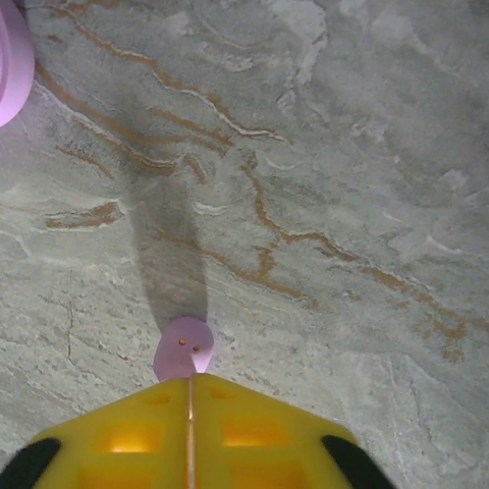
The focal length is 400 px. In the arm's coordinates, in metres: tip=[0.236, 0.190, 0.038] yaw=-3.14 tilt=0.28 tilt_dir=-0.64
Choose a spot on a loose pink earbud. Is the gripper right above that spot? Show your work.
Loose pink earbud: pixel (185, 348)
Spot straight below the gripper: (206, 351)
Error right in the picture ≈ -0.006 m
Error up in the picture ≈ 0.001 m
Picture right, in the arm's axes = (cos(yaw), sin(yaw)) = (cos(-3.14), sin(-3.14)) = (-1.000, -0.002)
Picture up, in the arm's axes = (-sin(yaw), cos(yaw)) = (0.002, -1.000)
Move = error right × picture right + error up × picture up = -0.006 × (-1.000, -0.002) + 0.001 × (0.002, -1.000) = (0.006, -0.001) m
Target = tip + move = (0.236, 0.190) + (0.006, -0.001) = (0.242, 0.189) m
Length of the move = √(0.006² + (-0.001)²) = 0.006 m
Lined up (within 0.02 m)? 0.006 < 0.02, so yes
